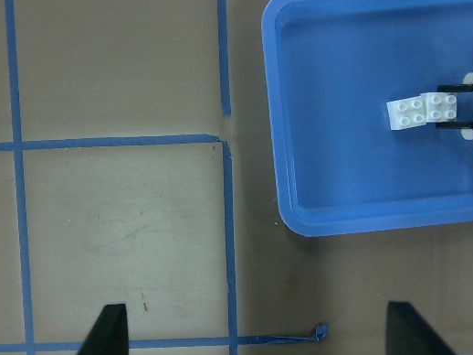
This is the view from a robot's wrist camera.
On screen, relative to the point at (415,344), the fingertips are higher.
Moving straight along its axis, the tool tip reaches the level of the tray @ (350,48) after 339 mm.
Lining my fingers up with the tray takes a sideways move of 125 mm to the right.
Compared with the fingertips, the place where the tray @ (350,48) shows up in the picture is higher.
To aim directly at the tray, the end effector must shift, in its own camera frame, up.
